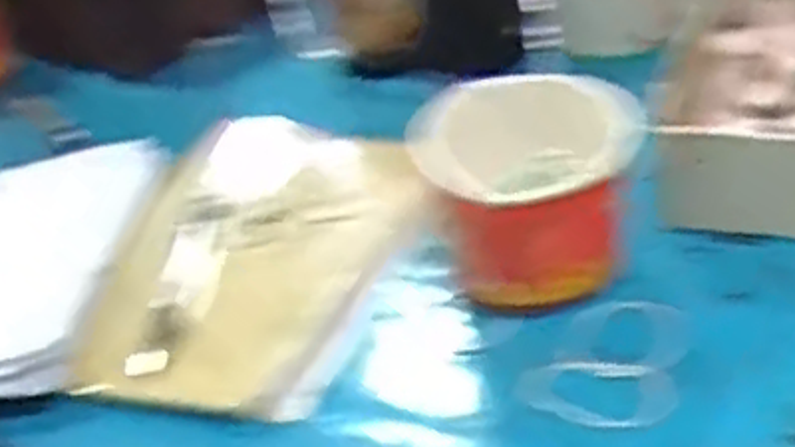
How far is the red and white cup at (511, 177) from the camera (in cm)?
61.3
